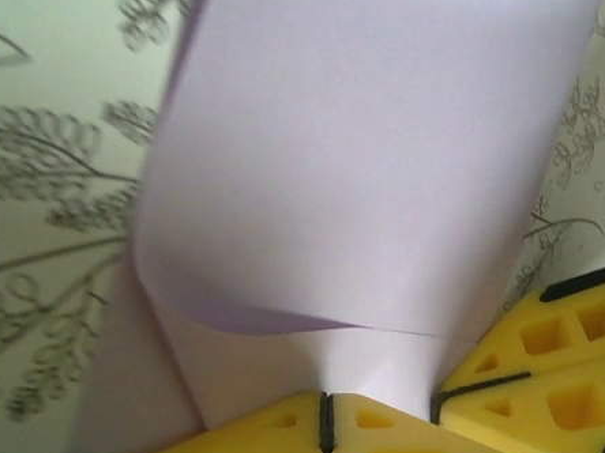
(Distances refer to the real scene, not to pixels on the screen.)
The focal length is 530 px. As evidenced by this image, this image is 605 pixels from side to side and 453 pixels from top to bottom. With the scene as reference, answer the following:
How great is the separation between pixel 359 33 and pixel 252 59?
2.0cm

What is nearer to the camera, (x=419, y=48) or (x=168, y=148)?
(x=168, y=148)

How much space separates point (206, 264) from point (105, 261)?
1.4 centimetres

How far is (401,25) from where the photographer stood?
0.09 m

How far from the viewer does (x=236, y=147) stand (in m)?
0.07

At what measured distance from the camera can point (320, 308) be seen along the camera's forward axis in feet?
0.29

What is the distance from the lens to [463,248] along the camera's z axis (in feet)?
0.38

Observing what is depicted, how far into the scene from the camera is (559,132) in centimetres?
13.4

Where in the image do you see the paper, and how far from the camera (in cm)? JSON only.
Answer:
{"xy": [393, 114], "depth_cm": 9.0}

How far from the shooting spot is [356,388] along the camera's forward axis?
0.10 m

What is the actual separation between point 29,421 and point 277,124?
0.05 metres

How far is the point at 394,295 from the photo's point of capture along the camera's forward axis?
0.10 metres

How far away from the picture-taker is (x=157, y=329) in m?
0.07

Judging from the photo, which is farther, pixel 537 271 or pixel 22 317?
pixel 537 271

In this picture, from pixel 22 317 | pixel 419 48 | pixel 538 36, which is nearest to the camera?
pixel 22 317

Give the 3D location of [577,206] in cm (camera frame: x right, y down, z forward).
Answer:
(8.0, -0.6, 15.2)

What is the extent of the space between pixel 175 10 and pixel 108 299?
0.04 metres

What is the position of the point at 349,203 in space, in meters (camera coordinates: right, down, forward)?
(0.008, -0.004, 0.088)
